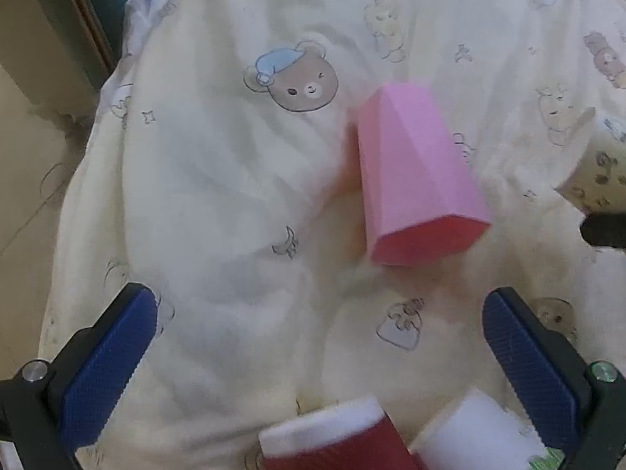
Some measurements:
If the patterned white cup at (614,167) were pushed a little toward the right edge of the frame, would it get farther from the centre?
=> yes
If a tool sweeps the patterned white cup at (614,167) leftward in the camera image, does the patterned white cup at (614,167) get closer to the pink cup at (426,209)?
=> yes
